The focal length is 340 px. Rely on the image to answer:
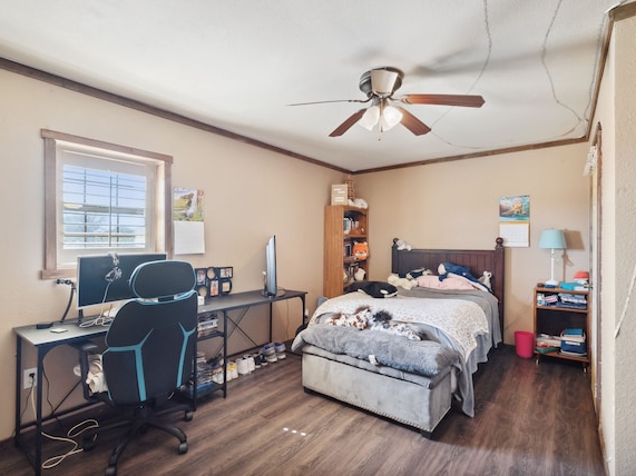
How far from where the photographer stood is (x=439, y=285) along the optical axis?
4139 mm

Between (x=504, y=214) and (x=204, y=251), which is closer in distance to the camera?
(x=204, y=251)

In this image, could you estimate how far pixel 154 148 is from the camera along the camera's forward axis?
116 inches

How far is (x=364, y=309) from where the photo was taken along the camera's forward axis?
9.98 feet

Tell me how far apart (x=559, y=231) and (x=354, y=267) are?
2633 mm

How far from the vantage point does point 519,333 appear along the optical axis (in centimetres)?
386

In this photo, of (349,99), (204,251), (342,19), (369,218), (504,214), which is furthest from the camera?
(369,218)

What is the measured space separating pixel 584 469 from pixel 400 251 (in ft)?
10.7

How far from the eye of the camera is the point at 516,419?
2.51 metres

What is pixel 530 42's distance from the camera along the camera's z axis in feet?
6.45

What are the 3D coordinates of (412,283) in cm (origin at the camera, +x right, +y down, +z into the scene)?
(122, 58, 435)

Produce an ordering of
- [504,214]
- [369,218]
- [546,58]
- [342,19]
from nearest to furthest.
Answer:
[342,19] → [546,58] → [504,214] → [369,218]

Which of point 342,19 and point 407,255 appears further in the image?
point 407,255

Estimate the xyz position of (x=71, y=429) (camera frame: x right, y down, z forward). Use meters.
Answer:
(-1.72, 1.34, 2.33)

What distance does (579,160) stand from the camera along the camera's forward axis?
380cm

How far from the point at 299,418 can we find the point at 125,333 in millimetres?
1420

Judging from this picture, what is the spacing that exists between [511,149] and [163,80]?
393cm

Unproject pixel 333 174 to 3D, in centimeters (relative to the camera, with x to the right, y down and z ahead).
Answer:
(24, -99, 521)

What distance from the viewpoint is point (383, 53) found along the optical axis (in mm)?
2077

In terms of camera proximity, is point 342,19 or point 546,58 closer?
point 342,19

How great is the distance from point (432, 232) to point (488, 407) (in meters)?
2.54

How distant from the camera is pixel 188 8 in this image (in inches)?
66.2

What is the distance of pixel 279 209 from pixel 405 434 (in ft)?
9.14
